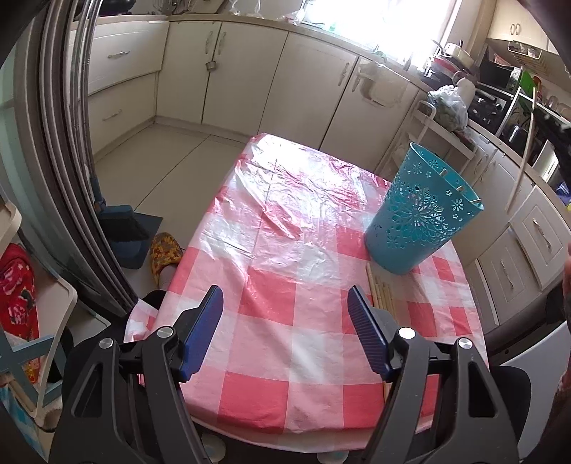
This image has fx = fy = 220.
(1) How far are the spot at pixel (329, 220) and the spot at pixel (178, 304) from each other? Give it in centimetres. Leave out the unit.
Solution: 24.1
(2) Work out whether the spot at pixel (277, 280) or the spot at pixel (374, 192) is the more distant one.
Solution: spot at pixel (374, 192)
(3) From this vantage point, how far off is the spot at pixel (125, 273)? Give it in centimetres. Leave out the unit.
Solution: 56.3
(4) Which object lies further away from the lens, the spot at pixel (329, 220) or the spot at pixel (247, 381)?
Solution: spot at pixel (329, 220)
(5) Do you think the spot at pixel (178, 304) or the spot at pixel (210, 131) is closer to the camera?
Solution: spot at pixel (178, 304)
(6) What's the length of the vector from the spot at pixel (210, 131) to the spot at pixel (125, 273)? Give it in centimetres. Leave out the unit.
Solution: 102.0
